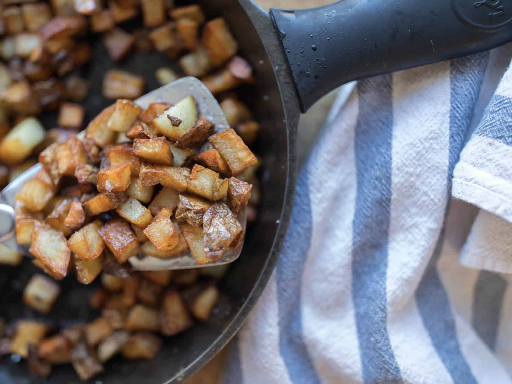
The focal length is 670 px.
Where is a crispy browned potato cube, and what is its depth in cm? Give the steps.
Position in the image: (218, 230)
Edge pixels: (213, 260), (223, 203)
Apparent size = √((223 − 213)² + (260 − 203)²) = 58 px
Real size ≈ 2.4 cm
Distance from the camera = focal length × real size ÷ apparent size = 670 × 2.4 ÷ 58 = 27.7 cm
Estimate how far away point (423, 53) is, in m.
0.292
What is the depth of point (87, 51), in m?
0.370
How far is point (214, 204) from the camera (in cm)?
28.8
